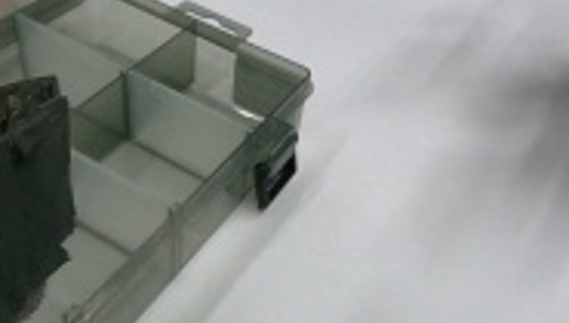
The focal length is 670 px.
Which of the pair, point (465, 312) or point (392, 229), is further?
point (392, 229)

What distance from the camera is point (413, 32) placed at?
1.317 ft

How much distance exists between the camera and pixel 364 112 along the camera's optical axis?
1.136 ft

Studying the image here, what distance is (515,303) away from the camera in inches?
10.82

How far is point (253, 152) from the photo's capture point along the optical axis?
27.5cm

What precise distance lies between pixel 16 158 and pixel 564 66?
1.248 feet

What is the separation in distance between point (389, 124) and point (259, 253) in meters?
0.105

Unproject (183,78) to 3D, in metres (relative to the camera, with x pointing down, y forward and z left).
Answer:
(-0.041, 0.330, 0.049)

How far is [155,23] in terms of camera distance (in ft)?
1.082

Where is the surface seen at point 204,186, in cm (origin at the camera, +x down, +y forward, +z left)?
(0.8, 24.9, 2.9)

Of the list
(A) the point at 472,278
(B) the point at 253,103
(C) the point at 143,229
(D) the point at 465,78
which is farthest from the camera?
(D) the point at 465,78

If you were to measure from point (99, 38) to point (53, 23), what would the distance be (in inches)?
1.16

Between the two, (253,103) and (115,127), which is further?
(253,103)

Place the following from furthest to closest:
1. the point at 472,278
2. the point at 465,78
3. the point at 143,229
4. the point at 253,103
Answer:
the point at 465,78 → the point at 253,103 → the point at 472,278 → the point at 143,229

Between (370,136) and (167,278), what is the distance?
12.7 cm

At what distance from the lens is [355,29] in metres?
0.396

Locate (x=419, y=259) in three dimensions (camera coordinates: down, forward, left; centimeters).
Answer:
(4.1, 28.5, -5.8)

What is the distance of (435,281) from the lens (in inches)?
10.98

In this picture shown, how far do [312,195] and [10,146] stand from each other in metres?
0.232

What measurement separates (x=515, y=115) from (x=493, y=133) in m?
0.023

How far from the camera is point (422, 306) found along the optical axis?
0.270 m

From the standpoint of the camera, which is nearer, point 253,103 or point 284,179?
point 284,179

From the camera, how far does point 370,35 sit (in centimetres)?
39.5
